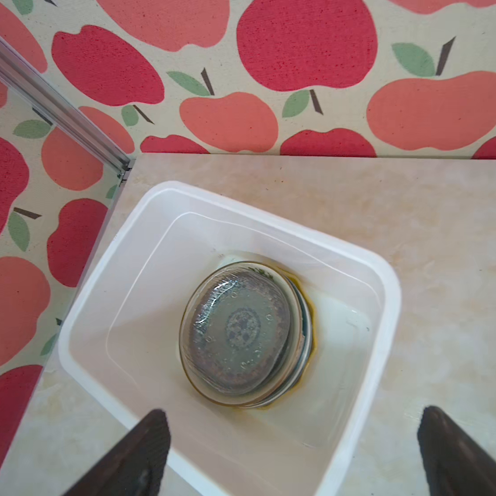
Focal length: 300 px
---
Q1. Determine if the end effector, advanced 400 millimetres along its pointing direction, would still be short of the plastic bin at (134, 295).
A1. no

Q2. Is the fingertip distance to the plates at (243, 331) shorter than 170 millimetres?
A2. no

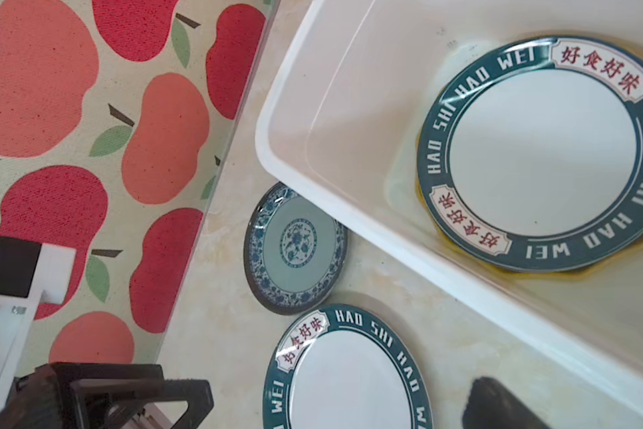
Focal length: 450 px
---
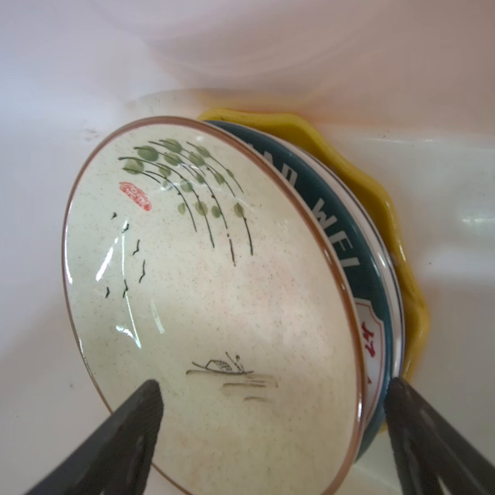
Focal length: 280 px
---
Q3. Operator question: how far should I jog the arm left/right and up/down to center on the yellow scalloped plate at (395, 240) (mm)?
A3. Move 55 millimetres to the right and 33 millimetres up.

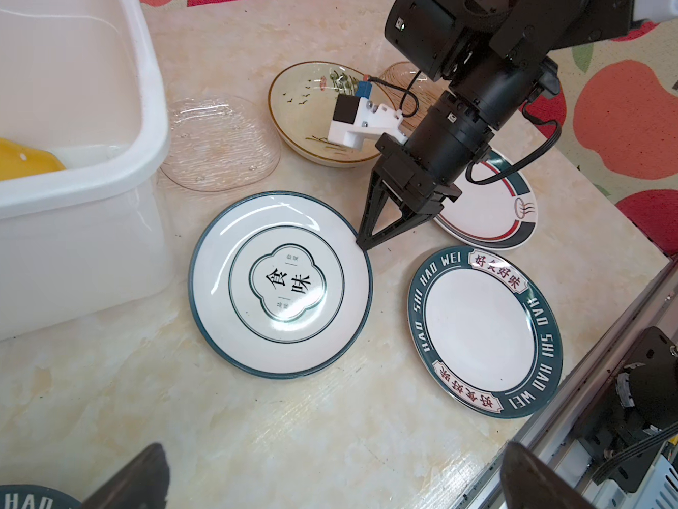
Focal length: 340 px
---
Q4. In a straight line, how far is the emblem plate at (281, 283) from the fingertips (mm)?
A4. 274 millimetres, roughly.

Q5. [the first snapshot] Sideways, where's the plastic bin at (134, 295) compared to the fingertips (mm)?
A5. Close to 208 millimetres to the left.

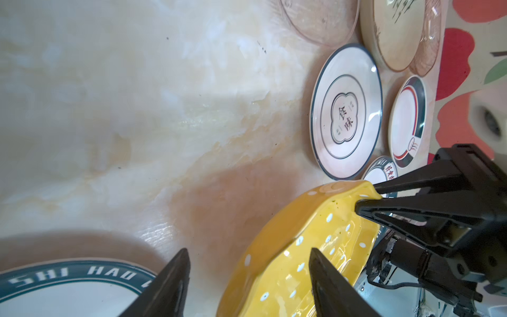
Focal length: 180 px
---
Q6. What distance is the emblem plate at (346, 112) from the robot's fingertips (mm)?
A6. The emblem plate at (346, 112) is 268 millimetres away.

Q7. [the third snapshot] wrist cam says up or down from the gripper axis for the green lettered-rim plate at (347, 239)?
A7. Nudge it up.

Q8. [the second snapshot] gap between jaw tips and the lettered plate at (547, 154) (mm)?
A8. I estimate 346 millimetres.

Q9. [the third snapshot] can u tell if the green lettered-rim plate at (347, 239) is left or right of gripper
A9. Right, no doubt.

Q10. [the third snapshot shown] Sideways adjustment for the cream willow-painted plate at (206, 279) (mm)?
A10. 33 millimetres to the left to line up with the cream willow-painted plate at (206, 279).

